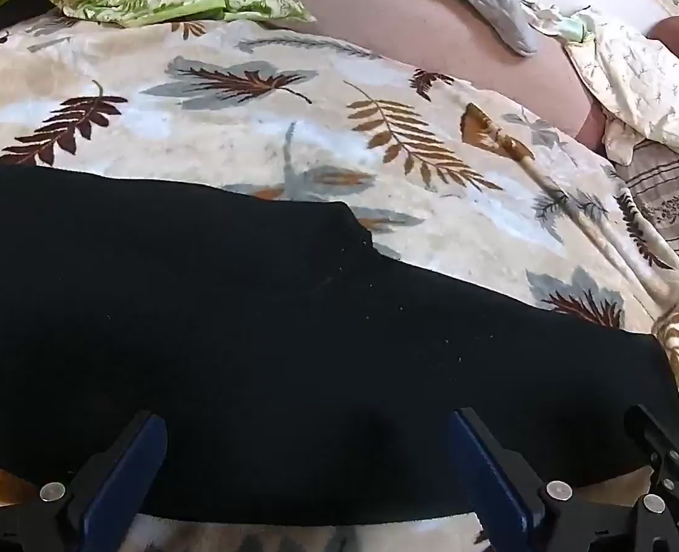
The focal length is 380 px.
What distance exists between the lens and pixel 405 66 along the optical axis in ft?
1.67

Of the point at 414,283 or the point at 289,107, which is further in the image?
the point at 289,107

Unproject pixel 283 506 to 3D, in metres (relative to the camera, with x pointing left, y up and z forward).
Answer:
(0.019, -0.085, 0.120)

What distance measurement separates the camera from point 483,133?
1.388 ft

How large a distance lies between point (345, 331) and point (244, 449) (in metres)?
0.06

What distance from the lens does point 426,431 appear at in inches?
5.85

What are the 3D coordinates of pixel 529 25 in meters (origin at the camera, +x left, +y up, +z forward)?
(-0.335, 0.435, 0.487)

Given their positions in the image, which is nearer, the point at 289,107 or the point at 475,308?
the point at 475,308

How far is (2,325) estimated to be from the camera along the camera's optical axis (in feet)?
0.36

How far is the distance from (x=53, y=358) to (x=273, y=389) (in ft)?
0.29

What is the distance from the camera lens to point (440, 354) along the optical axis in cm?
16.8

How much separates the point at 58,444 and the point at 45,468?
0.01 meters

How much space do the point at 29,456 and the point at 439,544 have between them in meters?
0.18

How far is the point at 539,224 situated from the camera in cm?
33.3

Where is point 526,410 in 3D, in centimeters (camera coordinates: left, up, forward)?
(-9.7, -6.6, 16.7)

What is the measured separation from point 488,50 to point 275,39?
359mm

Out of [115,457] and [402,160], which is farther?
[402,160]

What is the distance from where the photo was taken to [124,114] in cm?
23.9

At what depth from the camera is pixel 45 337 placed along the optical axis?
0.379ft

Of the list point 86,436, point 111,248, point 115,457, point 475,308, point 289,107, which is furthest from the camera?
point 289,107

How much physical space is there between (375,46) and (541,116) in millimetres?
330

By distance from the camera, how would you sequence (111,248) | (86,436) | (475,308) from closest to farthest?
1. (86,436)
2. (111,248)
3. (475,308)

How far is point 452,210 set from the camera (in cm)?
28.6
